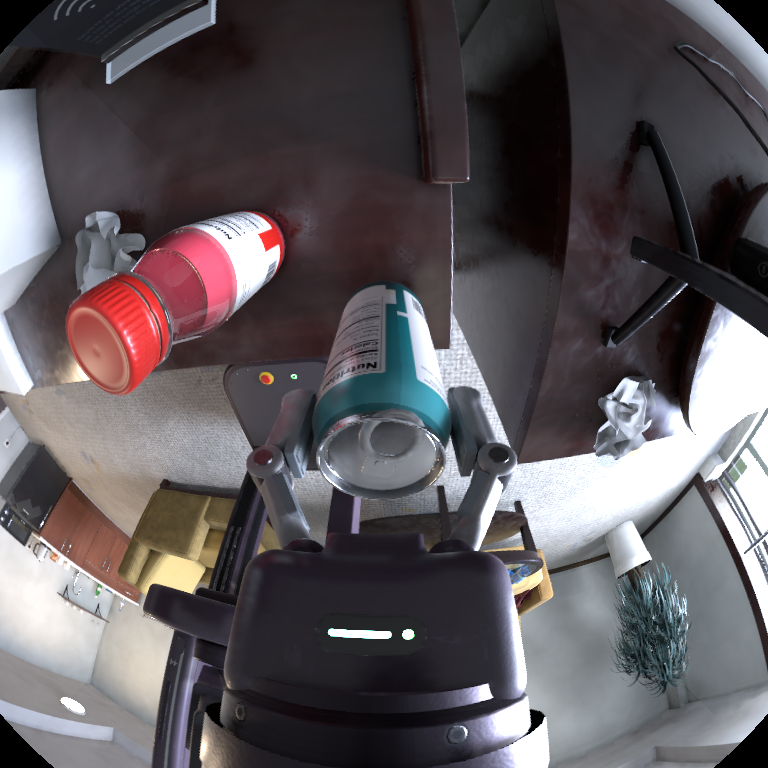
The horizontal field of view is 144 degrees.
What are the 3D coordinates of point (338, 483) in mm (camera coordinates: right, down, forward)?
(-17, 37, 110)

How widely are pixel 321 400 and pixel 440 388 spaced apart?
4.3 cm

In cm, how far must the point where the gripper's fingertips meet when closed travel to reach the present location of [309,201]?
15.4

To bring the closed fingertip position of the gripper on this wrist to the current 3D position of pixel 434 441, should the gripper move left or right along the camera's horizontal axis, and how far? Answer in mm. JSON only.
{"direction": "right", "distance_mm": 18}

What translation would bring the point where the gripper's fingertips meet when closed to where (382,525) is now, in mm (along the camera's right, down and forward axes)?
(-8, 799, 1501)

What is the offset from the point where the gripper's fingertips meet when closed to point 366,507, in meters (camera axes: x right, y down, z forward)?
(-0.112, 0.786, 1.739)

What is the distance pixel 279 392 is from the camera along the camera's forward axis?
968 mm

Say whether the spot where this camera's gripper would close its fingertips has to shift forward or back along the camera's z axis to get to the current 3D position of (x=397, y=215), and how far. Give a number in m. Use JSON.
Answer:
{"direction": "forward", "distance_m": 0.063}

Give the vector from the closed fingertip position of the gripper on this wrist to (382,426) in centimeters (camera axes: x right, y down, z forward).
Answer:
(0.0, 0.2, -2.6)

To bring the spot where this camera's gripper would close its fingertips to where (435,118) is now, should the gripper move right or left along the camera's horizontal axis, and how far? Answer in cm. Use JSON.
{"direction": "right", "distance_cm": 2.6}

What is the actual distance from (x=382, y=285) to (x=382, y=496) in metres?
0.119

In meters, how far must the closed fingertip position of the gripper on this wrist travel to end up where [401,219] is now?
0.138

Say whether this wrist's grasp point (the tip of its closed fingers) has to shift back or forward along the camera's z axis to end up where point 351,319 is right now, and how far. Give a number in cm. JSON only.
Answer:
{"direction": "forward", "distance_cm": 2.5}

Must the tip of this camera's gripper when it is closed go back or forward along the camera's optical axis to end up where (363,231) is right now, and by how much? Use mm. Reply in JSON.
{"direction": "forward", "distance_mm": 70}

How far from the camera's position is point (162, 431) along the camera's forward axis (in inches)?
59.19

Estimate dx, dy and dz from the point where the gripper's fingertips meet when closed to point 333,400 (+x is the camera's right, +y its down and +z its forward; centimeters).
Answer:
(-1.6, -0.6, -2.1)

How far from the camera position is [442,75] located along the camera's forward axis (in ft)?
0.304

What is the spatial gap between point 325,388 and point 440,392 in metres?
0.041

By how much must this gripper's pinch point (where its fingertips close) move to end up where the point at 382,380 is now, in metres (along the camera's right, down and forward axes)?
(0.000, -0.012, -0.023)

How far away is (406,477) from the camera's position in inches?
4.29
